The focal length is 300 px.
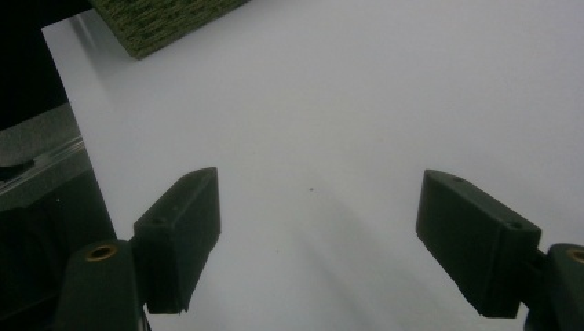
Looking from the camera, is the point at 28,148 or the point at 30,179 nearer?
the point at 30,179

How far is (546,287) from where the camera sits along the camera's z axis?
0.204 feet

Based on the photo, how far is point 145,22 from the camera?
320 mm

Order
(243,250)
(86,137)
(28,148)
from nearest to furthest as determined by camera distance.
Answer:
(243,250) < (86,137) < (28,148)

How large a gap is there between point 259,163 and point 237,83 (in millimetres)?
102

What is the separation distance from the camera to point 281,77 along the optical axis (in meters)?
0.284

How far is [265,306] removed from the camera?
0.558 ft

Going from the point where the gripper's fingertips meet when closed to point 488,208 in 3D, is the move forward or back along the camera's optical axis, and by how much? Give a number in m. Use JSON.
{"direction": "back", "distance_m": 0.039}

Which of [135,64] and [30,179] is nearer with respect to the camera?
[135,64]

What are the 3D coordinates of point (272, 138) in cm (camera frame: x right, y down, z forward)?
(-1.6, -2.2, 24.3)

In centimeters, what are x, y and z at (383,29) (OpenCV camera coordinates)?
(9.3, -13.7, 30.2)

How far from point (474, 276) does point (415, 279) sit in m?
0.100

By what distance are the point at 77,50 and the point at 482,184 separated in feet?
1.498

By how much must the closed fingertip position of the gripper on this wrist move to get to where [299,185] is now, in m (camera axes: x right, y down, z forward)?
(-0.003, 0.008, 0.101)

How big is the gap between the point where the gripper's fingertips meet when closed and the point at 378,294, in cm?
9.2

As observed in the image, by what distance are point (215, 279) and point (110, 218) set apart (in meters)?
0.100

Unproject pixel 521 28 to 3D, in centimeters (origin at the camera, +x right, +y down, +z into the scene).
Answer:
(21.0, -12.5, 27.2)

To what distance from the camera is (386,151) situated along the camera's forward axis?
219mm

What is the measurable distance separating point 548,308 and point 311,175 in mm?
162

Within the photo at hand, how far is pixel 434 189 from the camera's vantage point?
0.301ft

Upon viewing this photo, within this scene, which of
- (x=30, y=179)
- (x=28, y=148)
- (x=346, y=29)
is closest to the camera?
(x=346, y=29)

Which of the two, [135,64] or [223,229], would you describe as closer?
[223,229]

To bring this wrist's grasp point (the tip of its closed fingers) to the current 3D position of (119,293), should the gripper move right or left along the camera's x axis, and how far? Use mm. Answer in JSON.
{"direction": "left", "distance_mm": 40}

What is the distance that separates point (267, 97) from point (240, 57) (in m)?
0.074

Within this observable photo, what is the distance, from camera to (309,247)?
0.186 metres

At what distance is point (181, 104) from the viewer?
0.284 meters

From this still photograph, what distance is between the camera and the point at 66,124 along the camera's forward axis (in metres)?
1.260
